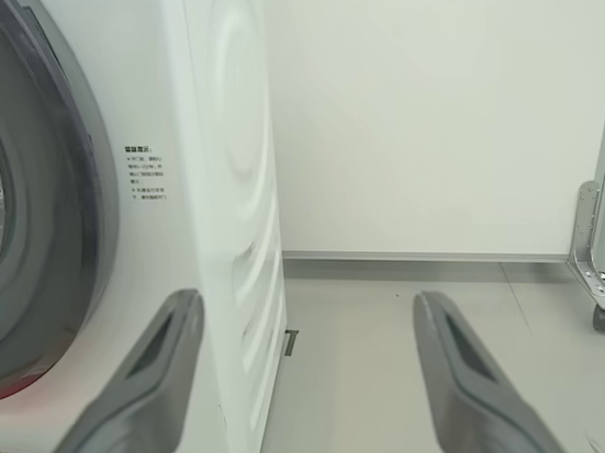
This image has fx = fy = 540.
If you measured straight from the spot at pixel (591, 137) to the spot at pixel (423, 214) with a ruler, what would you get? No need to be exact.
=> about 30 cm
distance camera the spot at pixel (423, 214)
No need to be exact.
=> about 103 cm
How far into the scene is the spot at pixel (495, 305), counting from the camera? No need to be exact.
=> about 103 cm
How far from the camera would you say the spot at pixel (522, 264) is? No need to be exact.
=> about 117 cm
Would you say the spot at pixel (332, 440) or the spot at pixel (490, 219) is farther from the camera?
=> the spot at pixel (490, 219)
